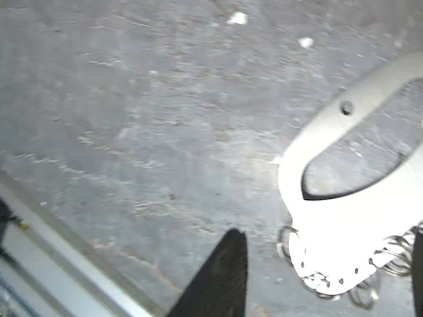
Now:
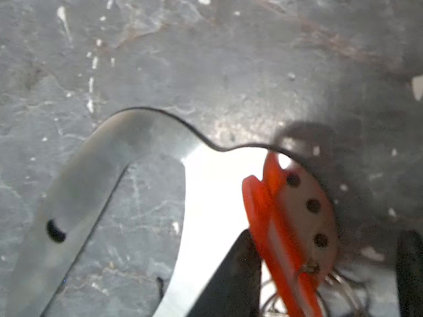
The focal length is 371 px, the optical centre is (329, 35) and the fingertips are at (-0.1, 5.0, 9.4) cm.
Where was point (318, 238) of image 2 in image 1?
out of view
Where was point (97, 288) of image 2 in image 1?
[353, 151]
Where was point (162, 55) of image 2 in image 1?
out of view
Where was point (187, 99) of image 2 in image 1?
out of view
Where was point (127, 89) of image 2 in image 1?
out of view
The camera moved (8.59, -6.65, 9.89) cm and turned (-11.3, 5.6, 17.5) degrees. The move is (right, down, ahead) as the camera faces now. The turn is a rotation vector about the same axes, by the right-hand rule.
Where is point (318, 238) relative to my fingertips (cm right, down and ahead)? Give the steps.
In image 1: out of view, so can't triangulate
Depth ≈ 10.4 cm
Right of the camera ≈ -0.3 cm
Down from the camera ≈ 5.3 cm
Offset = (right, down, depth) - fingertips = (-0.3, 5.3, 10.4) - (-0.1, 5.0, 9.4) = (-0.2, 0.3, 1.0) cm
Between the fingers? maybe
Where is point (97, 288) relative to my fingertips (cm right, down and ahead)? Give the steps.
In image 1: (353, 151)
Lens distortion: small
Corrected for the turn = (353, 151) rotated by (11.3, -5.6, -17.5) degrees = (338, 69)
Disparity in x = 338 - 97 = 241 px
Pixels from centre = 338 - 329 = 9 px
Depth = (focal length × move right - pixels from centre × move ahead) / disparity = (371 × 8.59 - 9 × 9.89) / 241 = (3186.89 - 89.01) / 241 = 3097.88 / 241 = 12.9 cm
Right of the camera ≈ -8.1 cm
Down from the camera ≈ 8.2 cm
Offset = (right, down, depth) - fingertips = (-8.1, 8.2, 12.9) - (-0.1, 5.0, 9.4) = (-8.0, 3.2, 3.5) cm
Between the fingers? no
